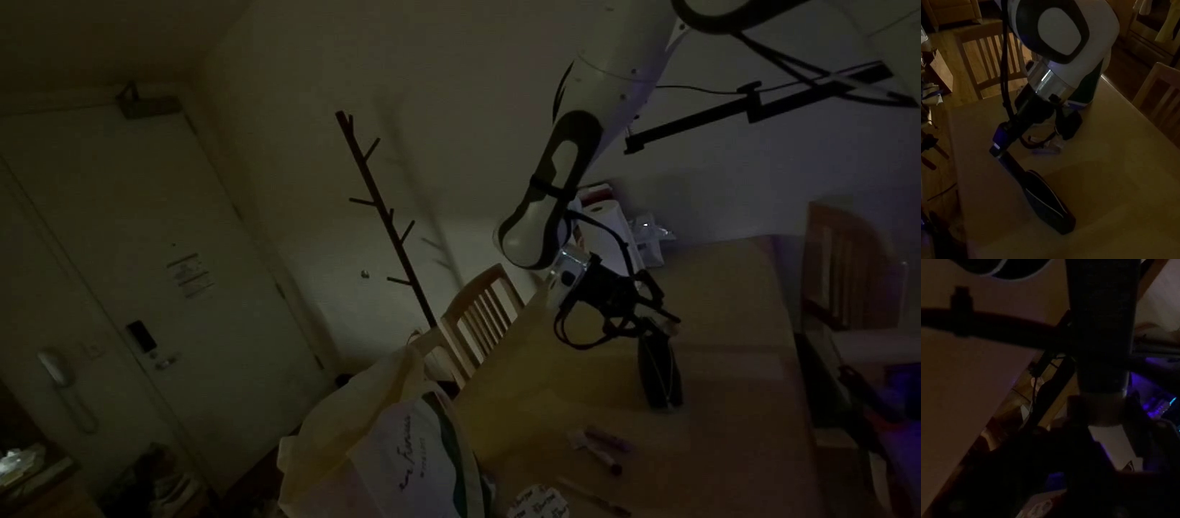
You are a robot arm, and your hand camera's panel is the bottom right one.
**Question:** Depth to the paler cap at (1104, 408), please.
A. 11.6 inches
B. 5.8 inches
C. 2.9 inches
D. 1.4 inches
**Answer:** B.

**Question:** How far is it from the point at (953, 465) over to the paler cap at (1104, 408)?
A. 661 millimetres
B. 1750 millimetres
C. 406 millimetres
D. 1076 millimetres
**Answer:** C.

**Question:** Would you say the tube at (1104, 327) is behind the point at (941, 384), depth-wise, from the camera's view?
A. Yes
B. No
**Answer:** B.

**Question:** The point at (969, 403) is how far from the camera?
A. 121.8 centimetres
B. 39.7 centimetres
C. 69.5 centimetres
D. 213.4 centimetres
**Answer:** B.

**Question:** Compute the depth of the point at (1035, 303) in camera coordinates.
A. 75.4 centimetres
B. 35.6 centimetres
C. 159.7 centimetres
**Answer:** B.

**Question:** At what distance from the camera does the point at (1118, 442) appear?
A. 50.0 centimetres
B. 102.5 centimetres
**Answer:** A.

